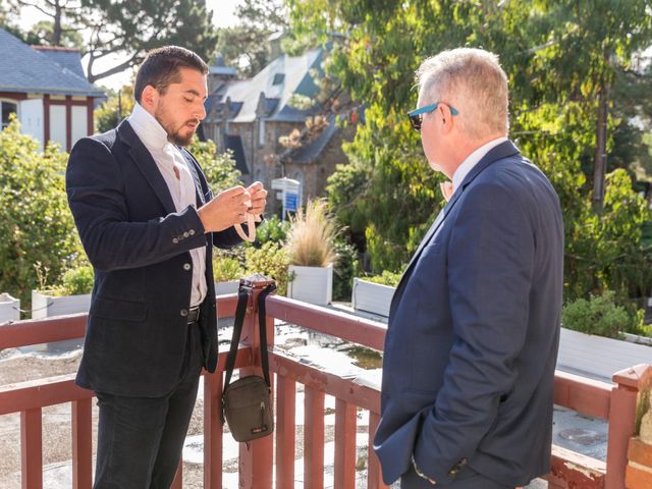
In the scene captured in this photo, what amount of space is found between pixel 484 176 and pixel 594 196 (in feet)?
31.6

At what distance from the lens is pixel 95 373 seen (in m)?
2.46

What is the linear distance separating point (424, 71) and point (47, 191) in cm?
1033

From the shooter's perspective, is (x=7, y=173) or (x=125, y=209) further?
(x=7, y=173)

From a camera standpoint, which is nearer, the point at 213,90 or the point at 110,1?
the point at 110,1

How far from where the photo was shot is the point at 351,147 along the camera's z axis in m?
12.9

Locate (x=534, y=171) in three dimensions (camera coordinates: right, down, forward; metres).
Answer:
(0.50, -0.18, 1.82)

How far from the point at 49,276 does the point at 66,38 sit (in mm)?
35516

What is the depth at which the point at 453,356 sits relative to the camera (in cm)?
167

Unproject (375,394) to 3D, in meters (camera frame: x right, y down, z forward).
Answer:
(0.16, 0.49, 2.44)

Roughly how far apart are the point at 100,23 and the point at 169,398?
4070 centimetres

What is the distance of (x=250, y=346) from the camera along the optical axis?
3.05m

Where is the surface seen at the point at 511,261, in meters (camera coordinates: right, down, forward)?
(0.41, 0.04, 1.65)

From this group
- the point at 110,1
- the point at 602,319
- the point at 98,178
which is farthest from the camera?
the point at 110,1

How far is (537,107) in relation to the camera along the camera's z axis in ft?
35.1

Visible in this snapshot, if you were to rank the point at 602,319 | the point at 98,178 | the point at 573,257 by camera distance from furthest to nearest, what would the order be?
the point at 573,257 → the point at 602,319 → the point at 98,178

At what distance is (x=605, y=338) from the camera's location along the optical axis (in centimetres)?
835

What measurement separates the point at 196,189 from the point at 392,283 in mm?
8870

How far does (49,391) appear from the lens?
2574 millimetres

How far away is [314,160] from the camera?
31.8 meters

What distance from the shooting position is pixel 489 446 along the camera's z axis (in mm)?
1729

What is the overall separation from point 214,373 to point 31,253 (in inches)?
350
